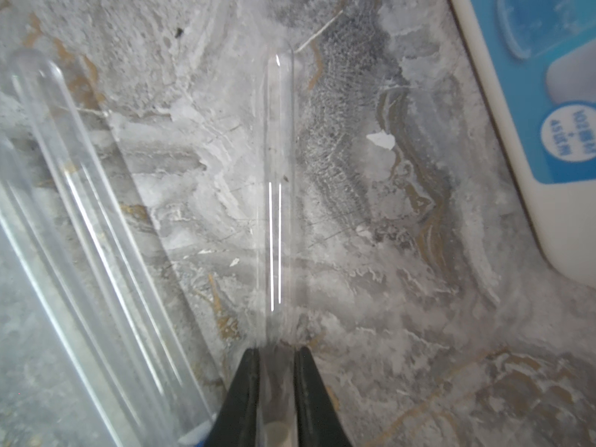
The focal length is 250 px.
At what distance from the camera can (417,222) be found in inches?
4.50

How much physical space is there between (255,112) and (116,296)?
0.277ft

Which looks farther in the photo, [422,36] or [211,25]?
[422,36]

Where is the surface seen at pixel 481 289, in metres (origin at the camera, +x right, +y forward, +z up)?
(0.082, 0.121, -0.028)

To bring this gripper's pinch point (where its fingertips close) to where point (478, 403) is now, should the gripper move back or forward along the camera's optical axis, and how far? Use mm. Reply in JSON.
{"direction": "forward", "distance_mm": 26}

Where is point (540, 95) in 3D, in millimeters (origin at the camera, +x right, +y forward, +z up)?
(85, 96, 42)

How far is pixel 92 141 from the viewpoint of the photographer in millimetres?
85

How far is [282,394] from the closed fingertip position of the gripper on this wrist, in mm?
15

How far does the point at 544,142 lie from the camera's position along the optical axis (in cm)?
10.1

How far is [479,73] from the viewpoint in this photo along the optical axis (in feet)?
0.375

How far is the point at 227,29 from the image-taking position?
0.096 meters

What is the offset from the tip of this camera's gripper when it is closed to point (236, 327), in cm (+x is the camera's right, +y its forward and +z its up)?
(-1.5, 0.2, 1.0)

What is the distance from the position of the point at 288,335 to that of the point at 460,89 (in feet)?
0.416

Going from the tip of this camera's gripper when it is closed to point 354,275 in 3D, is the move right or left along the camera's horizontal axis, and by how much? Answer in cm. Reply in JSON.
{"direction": "right", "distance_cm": 3.3}

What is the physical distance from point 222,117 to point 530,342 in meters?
0.167

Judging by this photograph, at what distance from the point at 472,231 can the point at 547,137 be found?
0.041m

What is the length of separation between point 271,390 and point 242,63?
12.2cm

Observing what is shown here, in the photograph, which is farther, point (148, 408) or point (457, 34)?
point (457, 34)

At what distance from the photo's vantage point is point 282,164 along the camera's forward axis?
0.101 metres

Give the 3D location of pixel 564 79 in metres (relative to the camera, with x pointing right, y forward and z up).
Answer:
(0.085, 0.088, 0.044)

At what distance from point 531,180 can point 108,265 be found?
0.555 feet

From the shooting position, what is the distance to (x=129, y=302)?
88mm

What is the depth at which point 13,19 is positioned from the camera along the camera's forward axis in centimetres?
7.9

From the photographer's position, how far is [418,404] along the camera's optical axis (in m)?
0.114
